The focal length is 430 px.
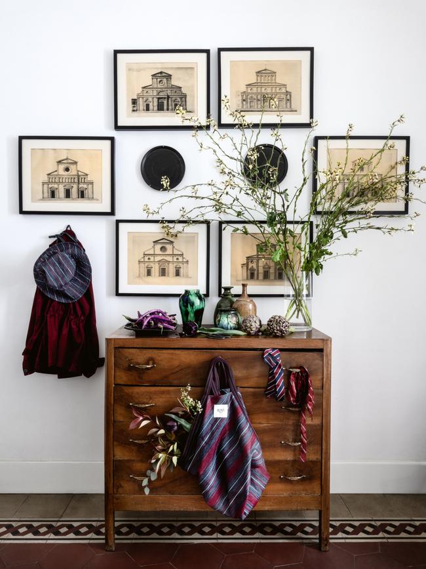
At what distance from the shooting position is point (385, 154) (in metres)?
2.38

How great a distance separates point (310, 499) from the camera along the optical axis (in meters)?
1.95

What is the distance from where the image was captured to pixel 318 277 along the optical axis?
2.43 meters

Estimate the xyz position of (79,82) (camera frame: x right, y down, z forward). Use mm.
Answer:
(-750, -1135, 2402)

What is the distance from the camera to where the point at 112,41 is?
239 cm

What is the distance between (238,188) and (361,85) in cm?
90

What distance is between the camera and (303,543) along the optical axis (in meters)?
2.01

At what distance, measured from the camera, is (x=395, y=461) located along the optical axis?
2449mm

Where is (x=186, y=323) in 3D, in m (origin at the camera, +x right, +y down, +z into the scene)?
(-0.12, 0.18, 1.99)

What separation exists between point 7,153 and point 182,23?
122 centimetres

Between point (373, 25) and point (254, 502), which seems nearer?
point (254, 502)

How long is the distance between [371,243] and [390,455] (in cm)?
122

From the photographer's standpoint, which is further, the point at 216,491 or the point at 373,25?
the point at 373,25

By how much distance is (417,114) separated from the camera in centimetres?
239

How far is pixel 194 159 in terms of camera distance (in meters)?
2.41

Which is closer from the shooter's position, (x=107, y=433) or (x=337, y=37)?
(x=107, y=433)

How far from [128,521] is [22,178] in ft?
6.31

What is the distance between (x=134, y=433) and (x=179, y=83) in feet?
6.10

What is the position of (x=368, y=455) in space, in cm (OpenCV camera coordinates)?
(89, 98, 245)

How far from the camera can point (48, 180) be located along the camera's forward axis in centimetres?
241

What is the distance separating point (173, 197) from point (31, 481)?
1.80 m
